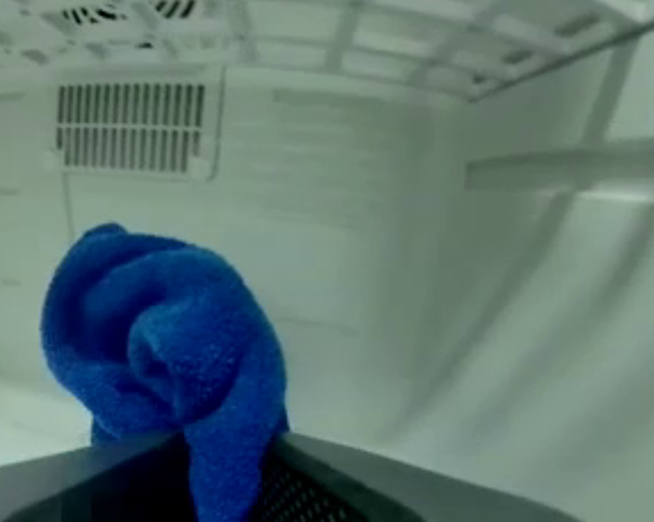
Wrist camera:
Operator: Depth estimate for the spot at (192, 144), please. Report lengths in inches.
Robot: 6.5 in
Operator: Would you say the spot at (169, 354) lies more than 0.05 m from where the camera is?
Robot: yes
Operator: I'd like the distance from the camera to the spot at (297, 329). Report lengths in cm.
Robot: 19.1 cm
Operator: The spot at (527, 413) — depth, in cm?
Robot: 10.8 cm
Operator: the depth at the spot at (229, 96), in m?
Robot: 0.163 m
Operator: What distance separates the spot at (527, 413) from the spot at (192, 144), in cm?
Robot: 18.5 cm
